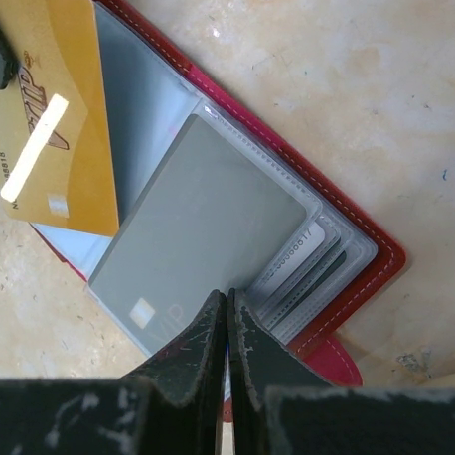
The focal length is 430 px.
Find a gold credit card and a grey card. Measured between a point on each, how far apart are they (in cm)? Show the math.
Gold credit card: at (62, 196), depth ≈ 16.5 cm
Grey card: at (214, 220), depth ≈ 14.9 cm
Difference in the image plane ≈ 6.0 cm
Depth difference = 16.5 - 14.9 = 1.6 cm
Distance = √(difference in the image plane² + depth difference²) = √(6.0² + 1.6²) = 6.2 cm
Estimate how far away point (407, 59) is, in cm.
13.2
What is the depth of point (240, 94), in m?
0.15
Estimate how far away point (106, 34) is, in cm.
15.7
